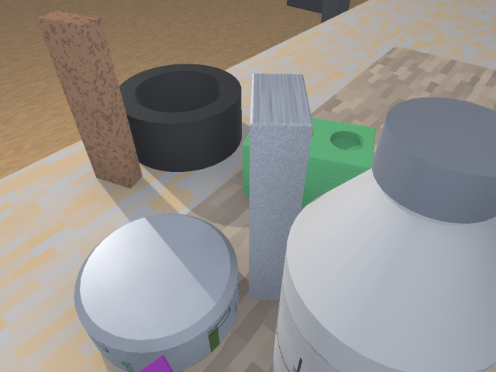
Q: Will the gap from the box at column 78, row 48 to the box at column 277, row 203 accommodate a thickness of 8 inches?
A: No
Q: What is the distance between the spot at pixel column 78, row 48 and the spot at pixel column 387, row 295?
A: 8 inches
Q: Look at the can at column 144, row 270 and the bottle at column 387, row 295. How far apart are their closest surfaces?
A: 1 inch
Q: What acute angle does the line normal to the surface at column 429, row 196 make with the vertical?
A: 90°
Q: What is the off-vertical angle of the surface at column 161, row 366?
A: 89°
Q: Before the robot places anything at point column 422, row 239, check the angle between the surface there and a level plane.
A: 56°
